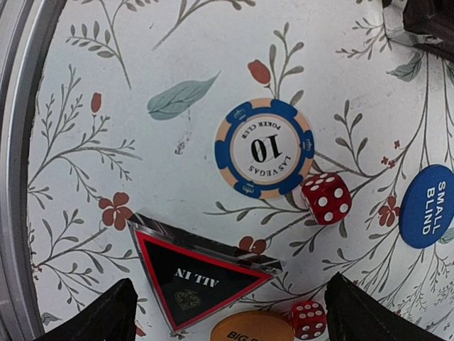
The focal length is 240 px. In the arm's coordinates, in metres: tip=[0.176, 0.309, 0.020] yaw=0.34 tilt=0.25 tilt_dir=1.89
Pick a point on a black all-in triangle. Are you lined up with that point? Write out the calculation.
Black all-in triangle: pixel (195, 273)
Where the gripper would land: (230, 287)
Error right in the picture ≈ -0.015 m
Error up in the picture ≈ 0.008 m
Picture right, in the arm's axes = (cos(yaw), sin(yaw)) = (cos(0.34), sin(0.34)) = (0.943, 0.333)
Picture up, in the arm's axes = (-sin(yaw), cos(yaw)) = (-0.333, 0.943)
Move = error right · picture right + error up · picture up = -0.015 · (0.943, 0.333) + 0.008 · (-0.333, 0.943) = (-0.017, 0.003) m
Target = tip + move = (0.176, 0.309) + (-0.017, 0.003) = (0.159, 0.312) m
Length of the move = √((-0.017)² + 0.003²) = 0.017 m
Lined up (within 0.02 m)? 0.017 < 0.02, so yes
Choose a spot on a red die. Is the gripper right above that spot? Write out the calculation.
Red die: pixel (326, 198)
Where the gripper would land: (230, 287)
Error right in the picture ≈ 0.036 m
Error up in the picture ≈ 0.041 m
Picture right, in the arm's axes = (cos(yaw), sin(yaw)) = (cos(0.34), sin(0.34)) = (0.943, 0.333)
Picture up, in the arm's axes = (-sin(yaw), cos(yaw)) = (-0.333, 0.943)
Move = error right · picture right + error up · picture up = 0.036 · (0.943, 0.333) + 0.041 · (-0.333, 0.943) = (0.020, 0.051) m
Target = tip + move = (0.176, 0.309) + (0.020, 0.051) = (0.196, 0.360) m
Length of the move = √(0.020² + 0.051²) = 0.055 m
Lined up (within 0.02 m)? 0.055 ≥ 0.02, so no
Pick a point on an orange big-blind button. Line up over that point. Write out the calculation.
Orange big-blind button: pixel (252, 328)
Where the gripper would land: (230, 287)
Error right in the picture ≈ 0.010 m
Error up in the picture ≈ -0.037 m
Picture right, in the arm's axes = (cos(yaw), sin(yaw)) = (cos(0.34), sin(0.34)) = (0.943, 0.333)
Picture up, in the arm's axes = (-sin(yaw), cos(yaw)) = (-0.333, 0.943)
Move = error right · picture right + error up · picture up = 0.010 · (0.943, 0.333) + (-0.037) · (-0.333, 0.943) = (0.022, -0.032) m
Target = tip + move = (0.176, 0.309) + (0.022, -0.032) = (0.198, 0.277) m
Length of the move = √(0.022² + (-0.032)²) = 0.039 m
Lined up already (within 0.02 m)? 0.039 ≥ 0.02, so no
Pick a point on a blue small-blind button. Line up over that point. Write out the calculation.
Blue small-blind button: pixel (428, 205)
Where the gripper would land: (230, 287)
Error right in the picture ≈ 0.106 m
Error up in the picture ≈ 0.028 m
Picture right, in the arm's axes = (cos(yaw), sin(yaw)) = (cos(0.34), sin(0.34)) = (0.943, 0.333)
Picture up, in the arm's axes = (-sin(yaw), cos(yaw)) = (-0.333, 0.943)
Move = error right · picture right + error up · picture up = 0.106 · (0.943, 0.333) + 0.028 · (-0.333, 0.943) = (0.091, 0.062) m
Target = tip + move = (0.176, 0.309) + (0.091, 0.062) = (0.267, 0.371) m
Length of the move = √(0.091² + 0.062²) = 0.110 m
Lined up already (within 0.02 m)? 0.110 ≥ 0.02, so no
